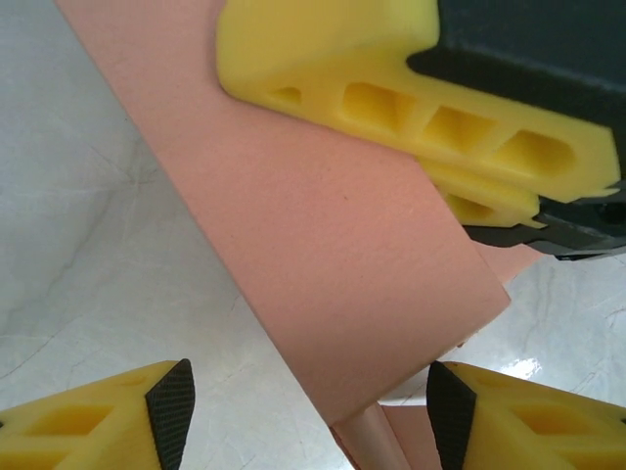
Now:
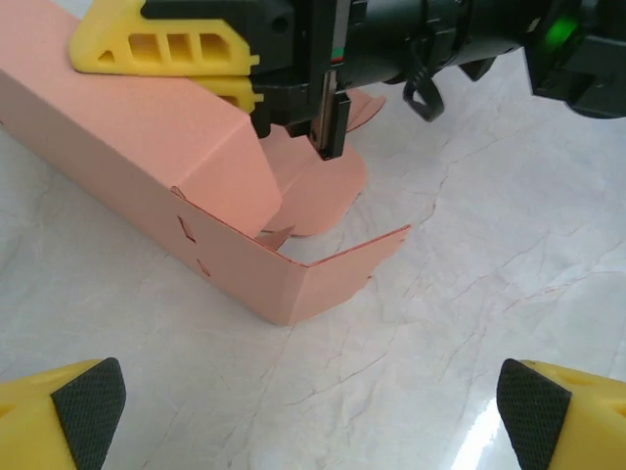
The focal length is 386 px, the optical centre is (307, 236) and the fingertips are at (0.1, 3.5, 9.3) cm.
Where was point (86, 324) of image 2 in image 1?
[168, 333]
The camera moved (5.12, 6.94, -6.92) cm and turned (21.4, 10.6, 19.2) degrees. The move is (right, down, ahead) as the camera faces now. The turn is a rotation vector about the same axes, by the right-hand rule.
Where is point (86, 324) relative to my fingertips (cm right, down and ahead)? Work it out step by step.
Same point in image 1: (168, 333)
Lens distortion: small
Without the rotation = (168, 333) rotated by (-21.4, -10.6, -19.2) degrees = (121, 602)
Shift in y = 602 - 324 = 278 px
Pixels from centre = 602 - 236 = 366 px
Depth = (focal length · move down - pixels from centre · move ahead) / shift = (386 · 6.94 - 366 · (-6.92)) / 278 = (2678.84 - (-2532.72)) / 278 = 5211.56 / 278 = 18.7 cm
Right of the camera = (x - centre x) · depth / focal length = (86 - 307) · 18.7 / 386 = -10.7 cm
Down from the camera = (y - centre y) · depth / focal length = (324 - 236) · 18.7 / 386 = 4.3 cm
Offset = (right, down, depth) - fingertips = (-10.7, 4.3, 18.7) - (0.1, 3.5, 9.3) = (-10.8, 0.8, 9.4) cm
Between the fingers? no
